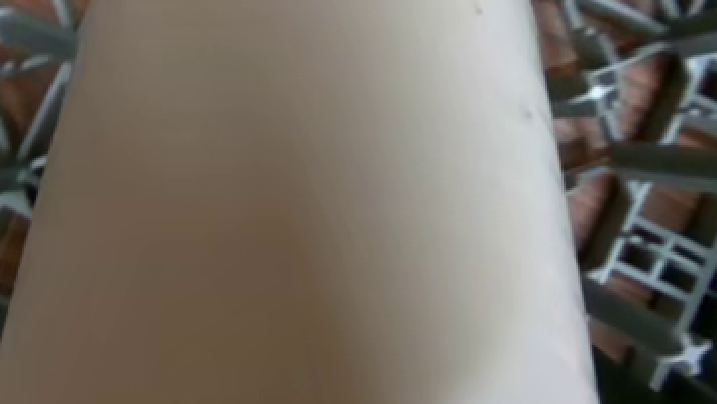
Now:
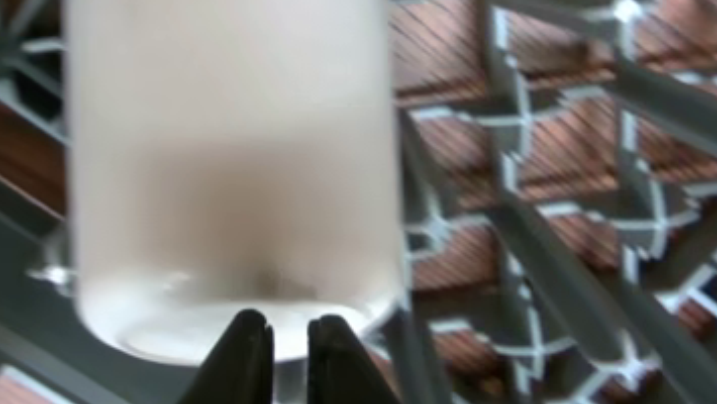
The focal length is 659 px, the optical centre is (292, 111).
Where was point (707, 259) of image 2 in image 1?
[617, 232]
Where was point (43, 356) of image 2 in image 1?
hidden
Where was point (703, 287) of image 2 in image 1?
[628, 262]
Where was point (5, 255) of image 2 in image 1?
hidden
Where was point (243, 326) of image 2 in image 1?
on the gripper
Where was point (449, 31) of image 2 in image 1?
hidden
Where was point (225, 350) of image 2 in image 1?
on the gripper
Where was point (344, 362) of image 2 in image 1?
on the gripper
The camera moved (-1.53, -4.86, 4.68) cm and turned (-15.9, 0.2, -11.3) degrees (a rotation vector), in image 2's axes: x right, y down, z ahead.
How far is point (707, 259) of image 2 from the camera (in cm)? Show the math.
In image 1: (617, 232)
Lens distortion: small
Corrected for the turn = (617, 232) rotated by (15.9, -0.2, 11.3) degrees = (595, 108)
Disparity in y = 108 - 259 = -151 px
Pixels from centre = 108 - 111 = -3 px
Depth = (focal length * move down - pixels from centre * move ahead) / disparity = (659 * (-4.86) - (-3) * 4.68) / (-151) = (-3202.74 - (-14.04)) / (-151) = -3188.7 / (-151) = 21.1 cm
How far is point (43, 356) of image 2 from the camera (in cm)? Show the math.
In image 1: hidden, so can't triangulate
Depth: about 17.7 cm
